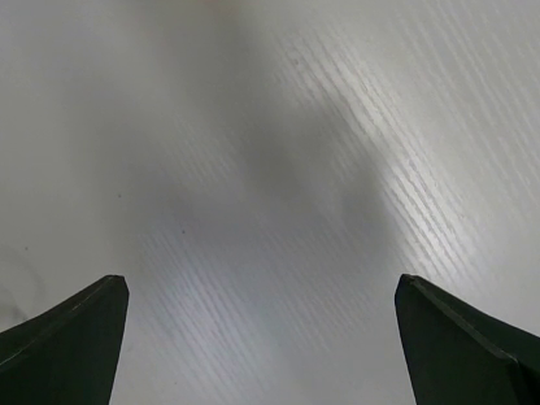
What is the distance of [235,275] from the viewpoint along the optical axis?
254mm

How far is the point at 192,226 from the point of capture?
25.2cm

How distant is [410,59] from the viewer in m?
0.232

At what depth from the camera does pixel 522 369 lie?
3.19 inches

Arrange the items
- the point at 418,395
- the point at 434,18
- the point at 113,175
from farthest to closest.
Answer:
the point at 113,175 > the point at 434,18 > the point at 418,395

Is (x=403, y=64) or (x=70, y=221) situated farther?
(x=70, y=221)

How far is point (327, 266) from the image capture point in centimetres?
24.9

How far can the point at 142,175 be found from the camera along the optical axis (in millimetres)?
251

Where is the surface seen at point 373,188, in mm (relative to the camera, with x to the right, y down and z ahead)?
(49, -6, 242)

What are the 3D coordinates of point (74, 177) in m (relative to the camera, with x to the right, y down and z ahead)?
(-0.097, -0.012, 0.254)

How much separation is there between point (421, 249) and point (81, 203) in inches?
6.65

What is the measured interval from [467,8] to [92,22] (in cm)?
17.2

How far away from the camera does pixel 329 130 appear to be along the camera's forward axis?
0.240m

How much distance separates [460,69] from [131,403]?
0.769 feet

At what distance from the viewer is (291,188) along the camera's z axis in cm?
24.5

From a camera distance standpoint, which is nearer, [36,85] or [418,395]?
[418,395]

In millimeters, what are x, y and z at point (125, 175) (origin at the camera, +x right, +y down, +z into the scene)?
(-71, -13, 251)

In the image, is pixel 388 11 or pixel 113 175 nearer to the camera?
pixel 388 11

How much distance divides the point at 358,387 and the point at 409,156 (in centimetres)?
11.9

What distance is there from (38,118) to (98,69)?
0.039 m

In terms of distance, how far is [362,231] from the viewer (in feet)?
0.805

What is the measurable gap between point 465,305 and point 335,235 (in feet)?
0.422

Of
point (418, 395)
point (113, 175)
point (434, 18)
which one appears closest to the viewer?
point (418, 395)
